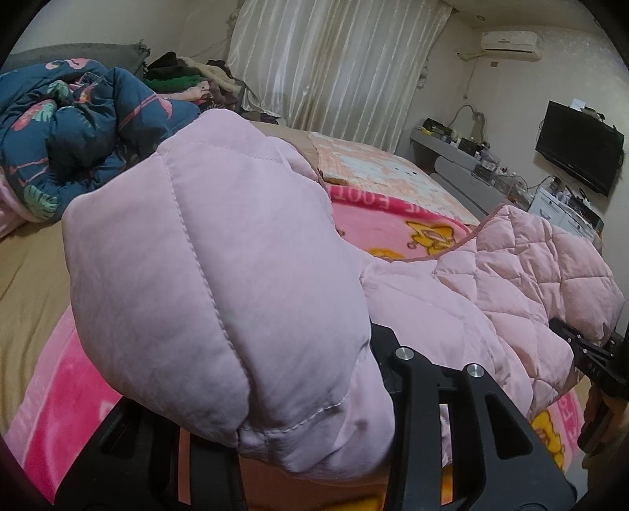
Which of the pink quilted jacket at pixel column 220, row 283 and the pink cartoon blanket at pixel column 385, row 228 is at the front, depth-wise?
Going with the pink quilted jacket.
If I'm looking through this camera, how far away is the surface at column 287, row 84?
Depth: 2108 mm.
What's the camera's distance to the surface at column 114, row 175?
469 mm or so.
how much deeper in the frame is the surface at column 352, row 75 than the surface at column 133, row 385
I'd say 2035 mm.
Work out which of the surface at column 358, row 217 and the surface at column 328, row 421 is closer to the camera.
The surface at column 328, row 421 is nearer the lens.
Is the surface at column 411, row 109 more distant from the camera than 1800 mm? Yes or no?
yes
What's the length of the vector from the pink cartoon blanket at pixel column 385, row 228 to the pink quilted jacket at pixel column 220, row 283?
My estimate is 562 mm.
how far the surface at column 133, row 385 from the surface at column 114, row 175
It's about 700 mm.
